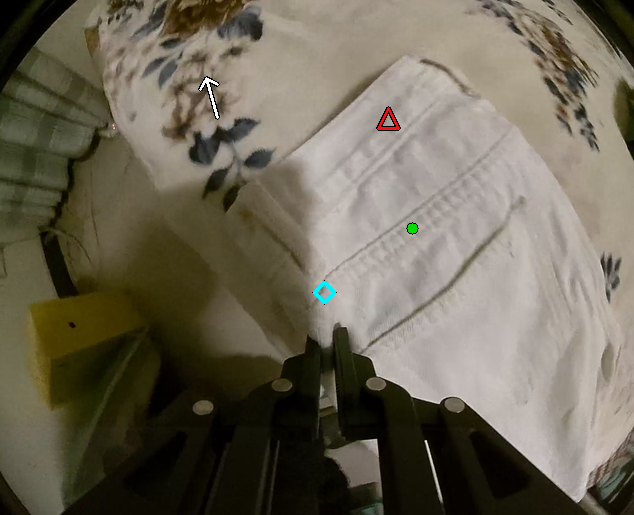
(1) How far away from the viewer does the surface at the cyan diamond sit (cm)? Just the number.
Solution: 11.0
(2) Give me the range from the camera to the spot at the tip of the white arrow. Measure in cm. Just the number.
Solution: 10.7
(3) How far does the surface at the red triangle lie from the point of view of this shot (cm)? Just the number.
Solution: 10.5
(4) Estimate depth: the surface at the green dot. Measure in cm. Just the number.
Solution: 11.2
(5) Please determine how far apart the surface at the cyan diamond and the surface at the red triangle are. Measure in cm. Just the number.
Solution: 8.7
